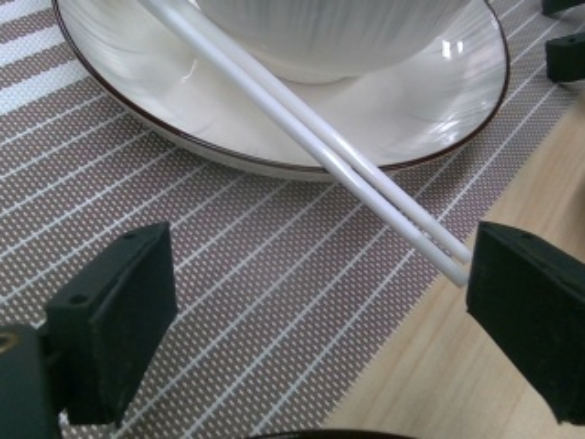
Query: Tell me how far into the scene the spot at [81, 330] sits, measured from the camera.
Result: Roughly 6.1 centimetres.
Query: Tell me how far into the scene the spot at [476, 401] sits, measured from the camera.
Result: Roughly 12.5 centimetres.
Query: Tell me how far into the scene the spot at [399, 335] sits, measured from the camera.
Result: Roughly 13.1 centimetres.
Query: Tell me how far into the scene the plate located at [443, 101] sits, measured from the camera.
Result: Roughly 16.9 centimetres.
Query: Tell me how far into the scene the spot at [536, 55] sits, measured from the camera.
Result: Roughly 23.0 centimetres.
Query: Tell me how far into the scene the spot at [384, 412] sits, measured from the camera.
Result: Roughly 11.8 centimetres.
